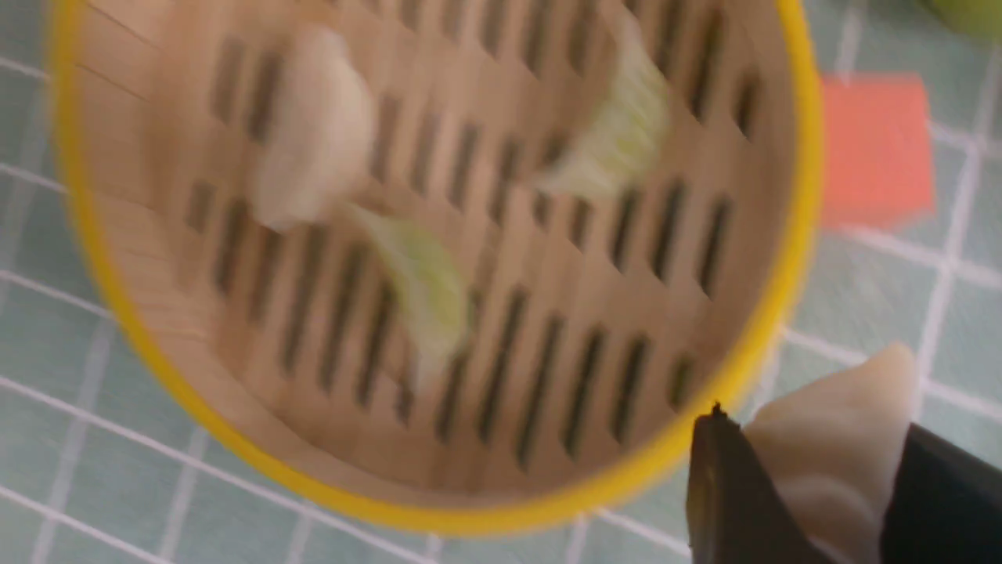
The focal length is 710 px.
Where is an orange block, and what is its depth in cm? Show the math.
Location: (878, 175)
Opposite edges: (877, 75), (877, 227)
Span in pixels = 227 − 75 = 152 px
True span ≈ 4.7 cm
Distance from the camera = focal length × true span ÷ span in pixels = 710 × 4.7 ÷ 152 = 22.0 cm
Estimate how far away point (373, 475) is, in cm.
24.2
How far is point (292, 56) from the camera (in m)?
0.25
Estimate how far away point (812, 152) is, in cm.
19.2
